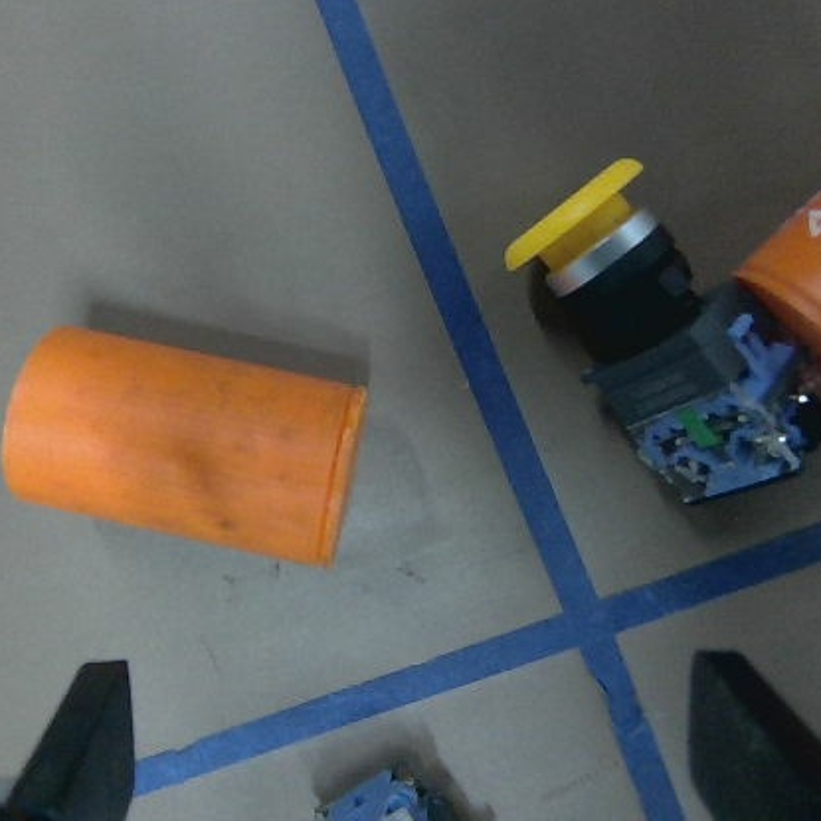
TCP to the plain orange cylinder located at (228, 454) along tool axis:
5 cm
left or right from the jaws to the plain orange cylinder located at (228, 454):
left
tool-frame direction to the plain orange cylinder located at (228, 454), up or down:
up
